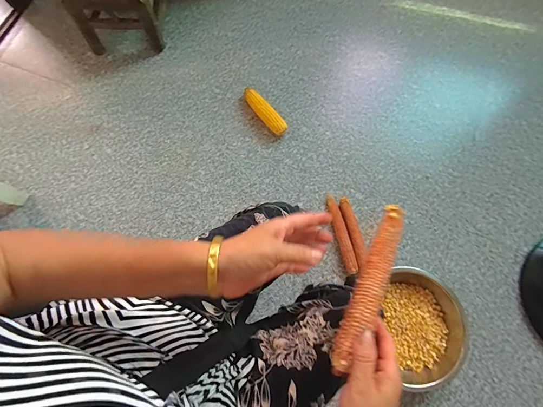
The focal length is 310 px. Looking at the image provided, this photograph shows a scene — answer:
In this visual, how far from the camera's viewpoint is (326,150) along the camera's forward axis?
98.0 cm

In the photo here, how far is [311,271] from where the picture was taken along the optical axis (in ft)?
2.84

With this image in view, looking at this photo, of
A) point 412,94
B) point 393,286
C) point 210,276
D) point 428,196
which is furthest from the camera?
point 412,94

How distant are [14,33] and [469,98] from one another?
1.58 metres

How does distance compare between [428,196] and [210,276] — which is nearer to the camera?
[210,276]

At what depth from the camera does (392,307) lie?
2.708ft

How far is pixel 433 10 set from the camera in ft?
3.83

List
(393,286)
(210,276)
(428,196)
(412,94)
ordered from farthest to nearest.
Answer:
1. (412,94)
2. (428,196)
3. (393,286)
4. (210,276)

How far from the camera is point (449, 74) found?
108.4 centimetres

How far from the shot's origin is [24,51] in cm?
105.5

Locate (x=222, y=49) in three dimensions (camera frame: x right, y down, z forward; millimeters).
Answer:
(-173, -546, 1091)

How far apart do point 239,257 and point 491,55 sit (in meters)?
1.32

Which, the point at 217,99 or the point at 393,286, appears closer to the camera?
the point at 393,286

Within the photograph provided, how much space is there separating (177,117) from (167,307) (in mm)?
753

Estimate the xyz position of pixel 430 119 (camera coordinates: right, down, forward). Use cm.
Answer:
(52.3, -27.8, 101.4)

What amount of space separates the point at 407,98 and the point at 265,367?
3.185ft

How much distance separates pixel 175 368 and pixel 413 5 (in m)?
1.41

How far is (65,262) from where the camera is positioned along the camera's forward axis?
0.907 ft

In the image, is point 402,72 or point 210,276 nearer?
point 210,276

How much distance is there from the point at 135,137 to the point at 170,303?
730 mm

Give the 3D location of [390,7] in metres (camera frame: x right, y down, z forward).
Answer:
(0.450, -0.742, 1.164)

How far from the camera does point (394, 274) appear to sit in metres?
0.84

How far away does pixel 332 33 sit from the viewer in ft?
3.67
